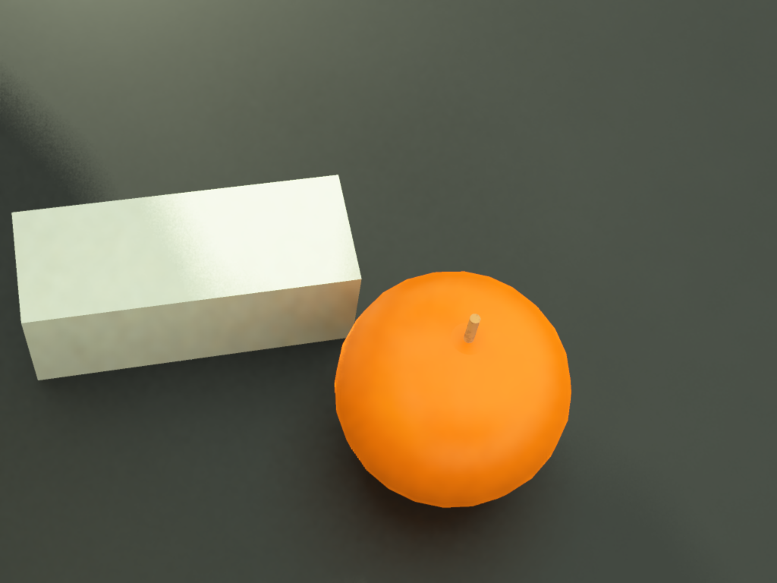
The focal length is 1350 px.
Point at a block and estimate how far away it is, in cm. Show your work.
Pixel: (185, 275)
Edges: (19, 297), (355, 257)
Apparent span = √((355 - 19)² + (297 - 257)²) = 338 px
Real span ≈ 8.6 cm
Distance = focal length × real span / apparent span = 1350 × 8.6 / 338 = 34.3 cm
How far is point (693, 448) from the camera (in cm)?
37.5
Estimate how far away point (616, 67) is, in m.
0.439
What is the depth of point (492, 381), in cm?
31.9
